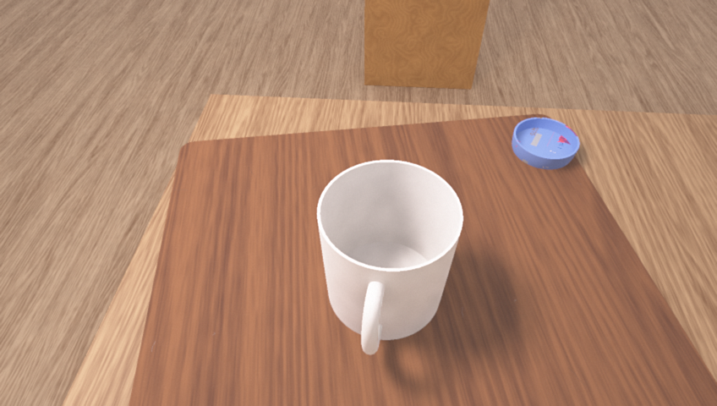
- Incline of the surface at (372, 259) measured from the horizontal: 0 deg
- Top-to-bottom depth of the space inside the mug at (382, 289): 90 millimetres
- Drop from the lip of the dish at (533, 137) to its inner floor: 12 millimetres
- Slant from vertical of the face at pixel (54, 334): 90 deg
